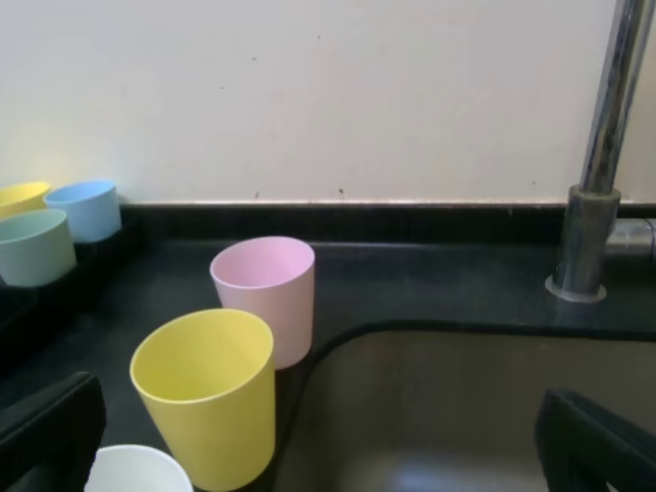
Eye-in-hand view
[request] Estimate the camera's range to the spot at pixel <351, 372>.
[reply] I'd estimate 13.3 in.
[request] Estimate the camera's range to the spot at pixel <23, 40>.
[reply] I'd estimate 20.1 in.
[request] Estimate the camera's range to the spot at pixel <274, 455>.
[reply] I'd estimate 10.4 in.
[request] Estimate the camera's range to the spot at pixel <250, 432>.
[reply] I'd estimate 9.1 in.
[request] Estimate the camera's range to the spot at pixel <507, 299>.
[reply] I'd estimate 15.5 in.
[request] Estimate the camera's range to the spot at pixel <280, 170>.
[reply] I'd estimate 20.6 in.
